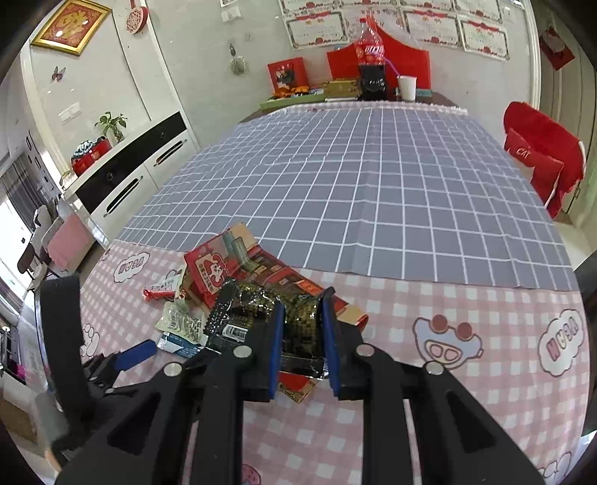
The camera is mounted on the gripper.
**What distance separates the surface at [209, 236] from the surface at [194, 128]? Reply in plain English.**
They're about 142.0 cm apart.

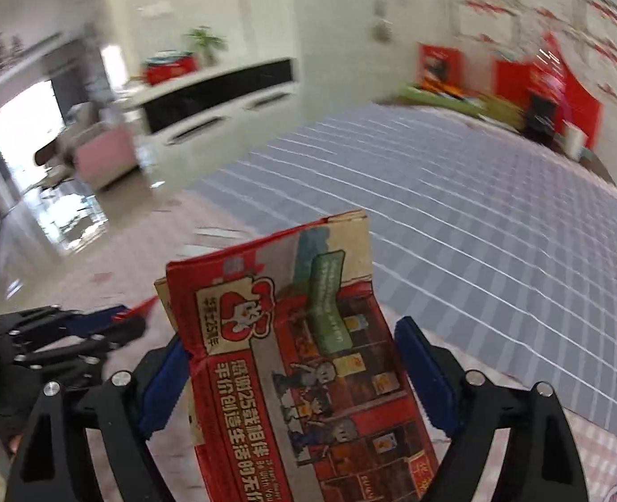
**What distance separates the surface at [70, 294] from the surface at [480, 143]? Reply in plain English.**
They're about 81.3 cm apart.

